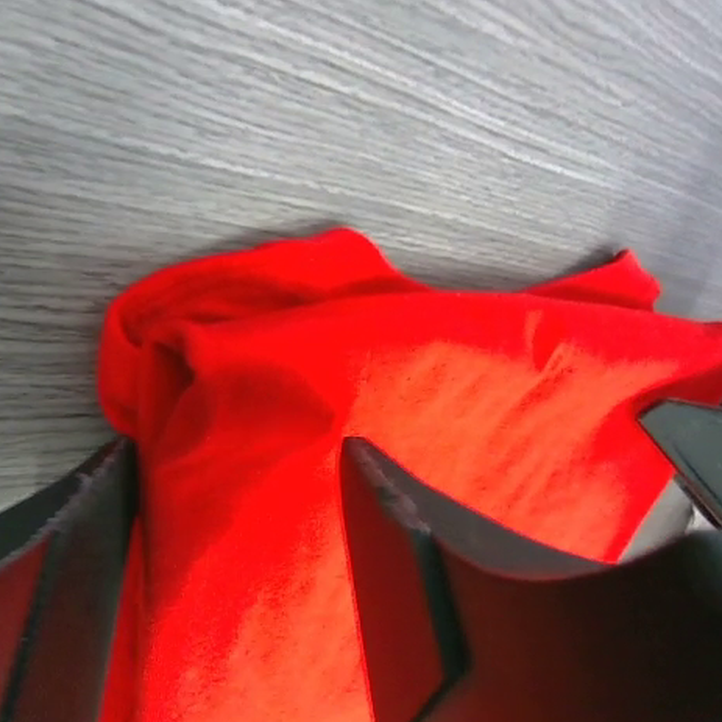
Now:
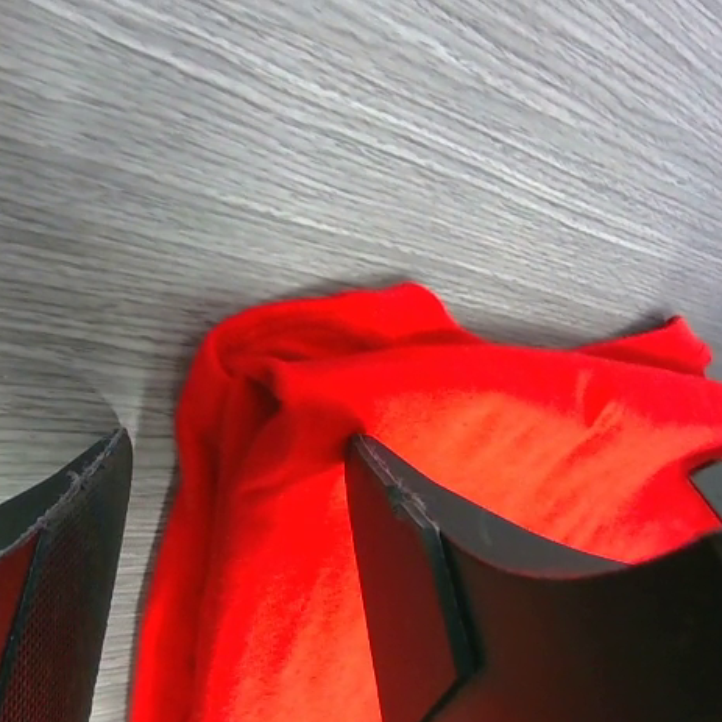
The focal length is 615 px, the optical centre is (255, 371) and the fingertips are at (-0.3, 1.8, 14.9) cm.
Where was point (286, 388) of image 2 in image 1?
[203, 354]
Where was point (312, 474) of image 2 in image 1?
[250, 445]
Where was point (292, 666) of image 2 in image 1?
[240, 649]
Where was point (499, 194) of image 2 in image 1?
[434, 123]
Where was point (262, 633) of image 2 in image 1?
[203, 620]
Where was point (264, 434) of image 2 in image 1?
[181, 405]
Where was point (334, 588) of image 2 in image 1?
[280, 563]
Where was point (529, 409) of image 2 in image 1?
[477, 357]
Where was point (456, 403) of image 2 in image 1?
[398, 356]
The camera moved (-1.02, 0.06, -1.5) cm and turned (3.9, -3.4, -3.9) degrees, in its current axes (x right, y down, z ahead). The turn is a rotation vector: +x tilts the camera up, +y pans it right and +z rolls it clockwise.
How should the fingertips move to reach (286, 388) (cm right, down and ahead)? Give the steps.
Same point in image 1: (203, 354)
Lens distortion: small
Without the rotation = (203, 354) rotated by (-3.9, 3.4, 3.9) degrees = (239, 394)
Parallax in x = 239 - 286 = -47 px
Pixels from centre = 239 - 255 = -16 px
Depth = (focal length * move right - pixels from centre * move ahead) / parallax = (615 * (-1.02) - (-16) * (-1.5)) / (-47) = (-627.3 - 24) / (-47) = -651.3 / (-47) = 13.9 cm
Right of the camera = (x - centre x) * depth / focal length = (286 - 255) * 13.9 / 615 = 0.7 cm
Down from the camera = (y - centre y) * depth / focal length = (388 - 371) * 13.9 / 615 = 0.4 cm
Offset = (right, down, depth) - fingertips = (0.7, 0.4, 13.9) - (-0.3, 1.8, 14.9) = (1.0, -1.4, -1.0) cm
Between the fingers? maybe
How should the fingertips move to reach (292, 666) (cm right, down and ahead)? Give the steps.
Same point in image 1: (240, 649)
Lens distortion: small
Without the rotation = (240, 649) rotated by (-3.9, 3.4, 3.9) degrees = (256, 700)
Parallax in x = 256 - 292 = -36 px
Pixels from centre = 256 - 255 = 1 px
Depth = (focal length * move right - pixels from centre * move ahead) / parallax = (615 * (-1.02) - 1 * (-1.5)) / (-36) = (-627.3 - (-1.5)) / (-36) = -625.8 / (-36) = 17.4 cm
Right of the camera = (x - centre x) * depth / focal length = (292 - 255) * 17.4 / 615 = 1.0 cm
Down from the camera = (y - centre y) * depth / focal length = (666 - 371) * 17.4 / 615 = 8.3 cm
Offset = (right, down, depth) - fingertips = (1.0, 8.3, 17.4) - (-0.3, 1.8, 14.9) = (1.3, 6.5, 2.5) cm
Between the fingers? no
